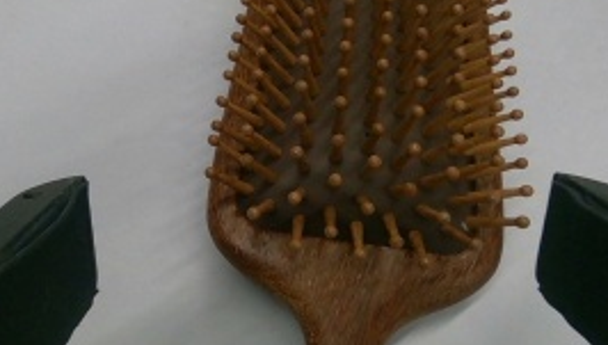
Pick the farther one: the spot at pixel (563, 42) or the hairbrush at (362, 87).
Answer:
The spot at pixel (563, 42)
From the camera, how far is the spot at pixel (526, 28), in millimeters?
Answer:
About 194 mm
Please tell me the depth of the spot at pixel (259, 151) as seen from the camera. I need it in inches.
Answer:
About 5.2 in
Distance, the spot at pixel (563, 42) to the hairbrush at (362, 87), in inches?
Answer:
About 4.1 in
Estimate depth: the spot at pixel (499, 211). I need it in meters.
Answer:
About 0.128 m
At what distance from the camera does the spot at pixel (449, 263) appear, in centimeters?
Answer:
About 13.0 cm
